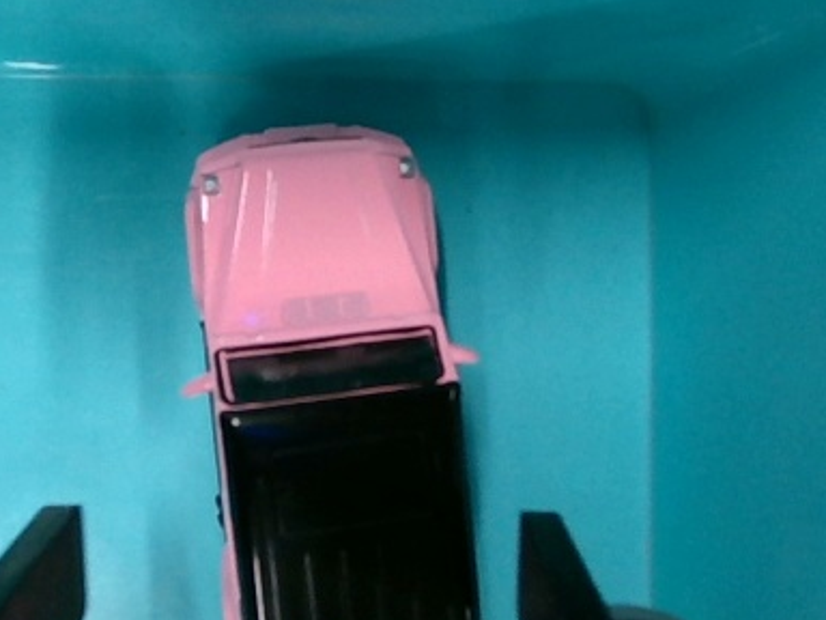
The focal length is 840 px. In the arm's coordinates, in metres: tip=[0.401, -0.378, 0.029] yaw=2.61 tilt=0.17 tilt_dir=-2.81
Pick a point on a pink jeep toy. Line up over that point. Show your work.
Pink jeep toy: at (332, 382)
Spot straight below the gripper: (309, 536)
Offset right in the image ~ 0.004 m
Offset up in the image ~ 0.031 m
Image right, in the arm's axes = (cos(yaw), sin(yaw)) = (cos(2.61), sin(2.61)) = (-0.862, 0.507)
Image up, in the arm's axes = (-sin(yaw), cos(yaw)) = (-0.507, -0.862)
Move = offset right * image right + offset up * image up = 0.004 * (-0.862, 0.507) + 0.031 * (-0.507, -0.862) = (-0.019, -0.025) m
Goal = tip + move = (0.401, -0.378) + (-0.019, -0.025) = (0.382, -0.403) m
Distance to move = sqrt((-0.019)**2 + (-0.025)**2) = 0.031 m
Lined up before moving (within 0.02 m)? 0.031 >= 0.02, so no
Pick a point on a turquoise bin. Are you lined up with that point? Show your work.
Turquoise bin: at (715, 106)
Spot straight below the gripper: (309, 536)
Offset right in the image ~ 0.098 m
Offset up in the image ~ 0.089 m
Image right, in the arm's axes = (cos(yaw), sin(yaw)) = (cos(2.61), sin(2.61)) = (-0.862, 0.507)
Image up, in the arm's axes = (-sin(yaw), cos(yaw)) = (-0.507, -0.862)
Move = offset right * image right + offset up * image up = 0.098 * (-0.862, 0.507) + 0.089 * (-0.507, -0.862) = (-0.130, -0.027) m
Goal = tip + move = (0.401, -0.378) + (-0.130, -0.027) = (0.271, -0.405) m
Distance to move = sqrt((-0.130)**2 + (-0.027)**2) = 0.133 m
Lined up (within 0.02 m)? 0.133 >= 0.02, so no
